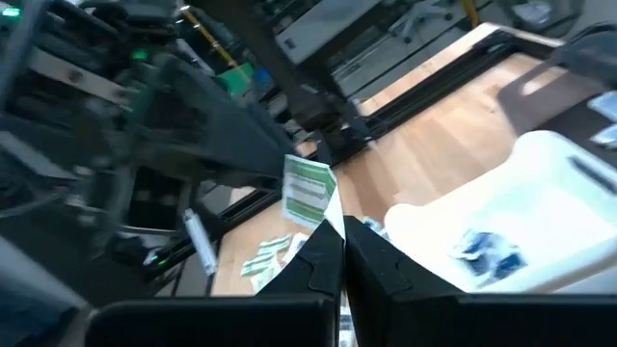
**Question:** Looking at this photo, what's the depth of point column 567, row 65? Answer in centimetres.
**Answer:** 42.0 centimetres.

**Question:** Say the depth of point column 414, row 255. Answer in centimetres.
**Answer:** 36.9 centimetres.

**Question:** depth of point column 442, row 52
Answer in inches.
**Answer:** 28.2 inches.

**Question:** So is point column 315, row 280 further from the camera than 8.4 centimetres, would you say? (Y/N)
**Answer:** N.

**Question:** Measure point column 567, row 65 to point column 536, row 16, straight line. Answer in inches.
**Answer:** 61.7 inches.

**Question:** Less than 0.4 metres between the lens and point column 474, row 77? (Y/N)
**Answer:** N.

